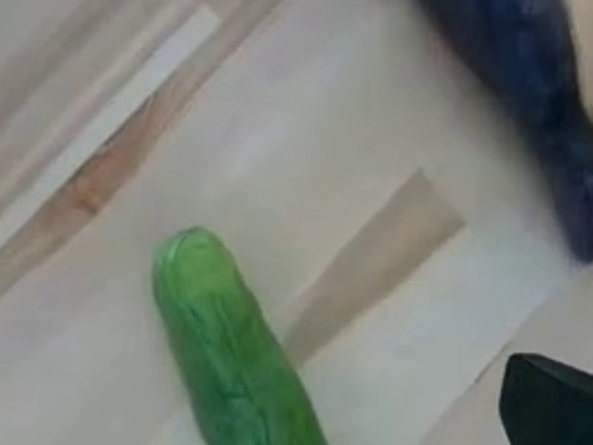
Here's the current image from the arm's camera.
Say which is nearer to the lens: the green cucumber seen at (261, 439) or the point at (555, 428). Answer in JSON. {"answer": "point at (555, 428)"}
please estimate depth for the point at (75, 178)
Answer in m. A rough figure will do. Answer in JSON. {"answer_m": 0.25}
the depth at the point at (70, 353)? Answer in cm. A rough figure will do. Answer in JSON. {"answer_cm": 26}
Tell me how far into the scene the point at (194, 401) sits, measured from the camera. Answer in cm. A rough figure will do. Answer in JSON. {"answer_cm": 26}
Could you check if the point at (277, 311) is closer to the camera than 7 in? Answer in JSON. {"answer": false}
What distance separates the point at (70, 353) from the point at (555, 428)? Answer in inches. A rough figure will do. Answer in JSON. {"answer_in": 8}
